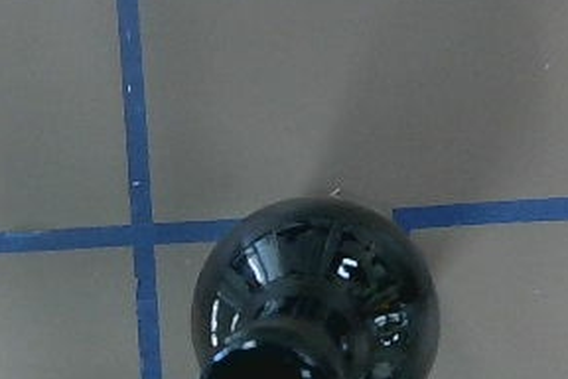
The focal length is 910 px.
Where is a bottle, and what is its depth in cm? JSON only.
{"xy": [316, 344], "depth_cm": 17.3}
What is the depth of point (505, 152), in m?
0.406
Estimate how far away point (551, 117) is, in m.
0.403
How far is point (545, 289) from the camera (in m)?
0.407
